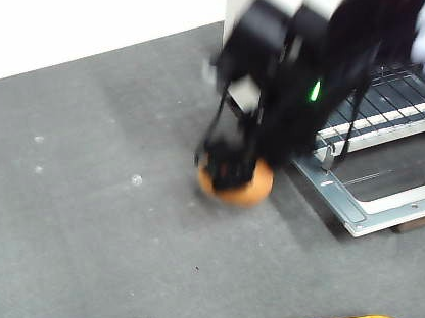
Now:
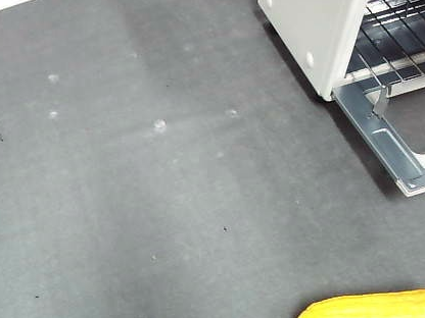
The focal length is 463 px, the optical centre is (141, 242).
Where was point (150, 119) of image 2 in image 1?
[128, 174]
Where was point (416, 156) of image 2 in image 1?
[360, 203]
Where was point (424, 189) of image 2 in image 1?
[368, 230]
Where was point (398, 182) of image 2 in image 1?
[346, 225]
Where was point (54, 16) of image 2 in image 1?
[40, 88]
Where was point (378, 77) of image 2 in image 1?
[325, 140]
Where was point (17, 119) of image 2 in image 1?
[5, 173]
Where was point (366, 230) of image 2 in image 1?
[322, 268]
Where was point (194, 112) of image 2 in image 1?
[167, 169]
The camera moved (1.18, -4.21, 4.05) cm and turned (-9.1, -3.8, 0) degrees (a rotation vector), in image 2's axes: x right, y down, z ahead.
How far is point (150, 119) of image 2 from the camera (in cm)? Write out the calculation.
Same point in image 1: (128, 174)
Lens distortion: small
Without the rotation = (128, 174) rotated by (9.1, 3.8, 0) degrees = (159, 96)
Parallax in y = 96 - 119 = -23 px
Pixels from centre = 96 - 242 = -146 px
Depth = (focal length * move down - pixels from centre * move ahead) / parallax = (463 * (-4.21) - (-146) * 4.05) / (-23) = (-1949.23 - (-591.3)) / (-23) = -1357.93 / (-23) = 59.0 cm
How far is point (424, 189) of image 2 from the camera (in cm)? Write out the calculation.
Same point in image 1: (368, 230)
Lens distortion: small
Without the rotation = (368, 230) rotated by (9.1, 3.8, 0) degrees = (412, 154)
Parallax in y = 154 - 189 = -35 px
Pixels from centre = 154 - 242 = -88 px
Depth = (focal length * move down - pixels from centre * move ahead) / parallax = (463 * (-4.21) - (-88) * 4.05) / (-35) = (-1949.23 - (-356.4)) / (-35) = -1592.83 / (-35) = 45.5 cm
